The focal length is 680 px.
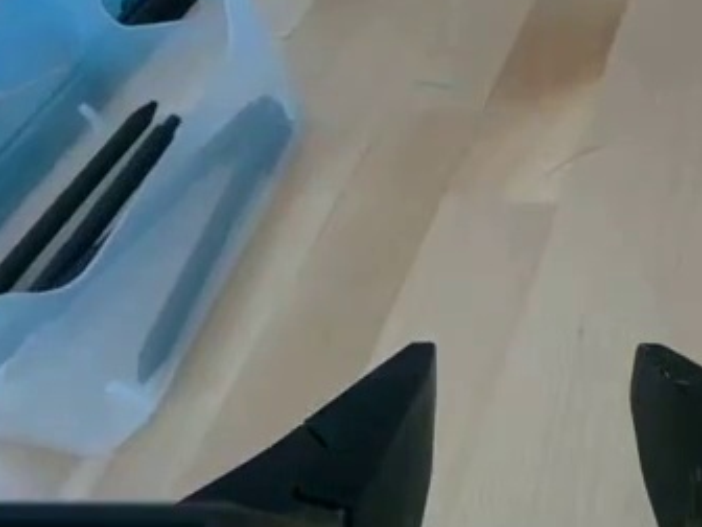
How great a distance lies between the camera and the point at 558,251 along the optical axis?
0.227m

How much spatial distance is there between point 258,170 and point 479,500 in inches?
7.02

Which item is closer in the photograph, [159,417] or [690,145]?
[690,145]

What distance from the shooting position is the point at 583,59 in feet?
0.923

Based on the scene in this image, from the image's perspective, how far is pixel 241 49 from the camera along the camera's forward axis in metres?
0.283

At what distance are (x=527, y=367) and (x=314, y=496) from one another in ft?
0.509

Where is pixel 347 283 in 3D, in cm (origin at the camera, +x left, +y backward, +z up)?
(0.0, -25.9, -0.7)

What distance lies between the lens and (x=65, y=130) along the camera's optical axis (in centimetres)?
38.4

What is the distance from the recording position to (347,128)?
0.318m

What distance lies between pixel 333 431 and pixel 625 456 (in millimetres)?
131

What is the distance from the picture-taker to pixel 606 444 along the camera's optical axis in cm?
18.1

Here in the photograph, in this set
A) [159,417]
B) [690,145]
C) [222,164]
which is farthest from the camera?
[222,164]

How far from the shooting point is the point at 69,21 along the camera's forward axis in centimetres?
35.7

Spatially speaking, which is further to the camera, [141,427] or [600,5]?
[600,5]

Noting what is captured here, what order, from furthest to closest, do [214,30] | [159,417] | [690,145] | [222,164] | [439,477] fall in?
[214,30] → [222,164] → [159,417] → [690,145] → [439,477]

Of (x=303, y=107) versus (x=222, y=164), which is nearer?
(x=222, y=164)

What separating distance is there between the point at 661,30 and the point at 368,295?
0.170 m

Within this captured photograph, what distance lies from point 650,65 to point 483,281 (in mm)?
121

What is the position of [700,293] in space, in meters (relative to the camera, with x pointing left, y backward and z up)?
(-0.108, -0.194, -0.009)

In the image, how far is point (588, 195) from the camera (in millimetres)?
236

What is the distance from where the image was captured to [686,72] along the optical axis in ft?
0.827

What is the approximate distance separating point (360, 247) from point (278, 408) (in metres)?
0.069

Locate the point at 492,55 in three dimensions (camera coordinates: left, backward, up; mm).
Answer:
(-66, -309, 97)
